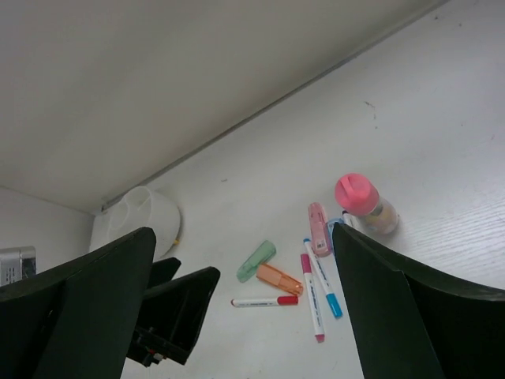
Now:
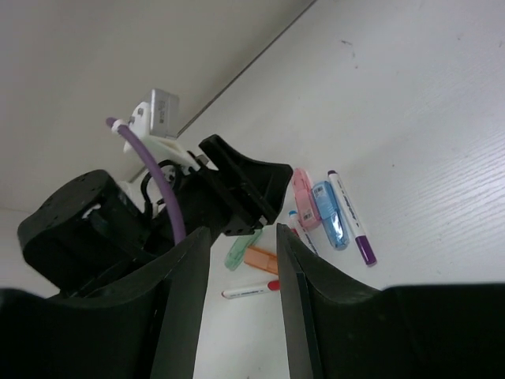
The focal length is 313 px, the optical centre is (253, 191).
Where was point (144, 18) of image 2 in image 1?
[197, 49]
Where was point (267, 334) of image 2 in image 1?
[271, 342]
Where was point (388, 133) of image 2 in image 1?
[397, 188]
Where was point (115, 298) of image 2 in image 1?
on the gripper
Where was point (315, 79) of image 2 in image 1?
[338, 129]
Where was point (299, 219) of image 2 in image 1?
[312, 247]
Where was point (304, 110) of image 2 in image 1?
[326, 153]
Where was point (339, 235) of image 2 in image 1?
hidden
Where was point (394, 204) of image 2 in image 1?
[395, 246]
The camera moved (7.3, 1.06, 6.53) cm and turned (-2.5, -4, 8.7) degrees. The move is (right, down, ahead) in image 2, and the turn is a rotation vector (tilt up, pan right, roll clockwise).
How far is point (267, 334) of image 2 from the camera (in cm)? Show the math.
In image 1: (271, 342)
Lens distortion: small
With the camera's turn undone = (271, 342) rotated by (2.5, 4, -8.7) degrees = (314, 321)
Parallax in x = 314 − 267 = 47 px
Pixels from centre = 314 − 253 = 61 px
Depth = (focal length × move right − pixels from centre × move ahead) / parallax = (313 × 7.3 − 61 × 6.53) / 47 = (2284.9 − 398.33) / 47 = 1886.57 / 47 = 40.1 cm
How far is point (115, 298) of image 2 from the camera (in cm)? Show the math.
In image 1: it moves with the camera, so can't triangulate
Depth by eye ≈ 6.7 cm
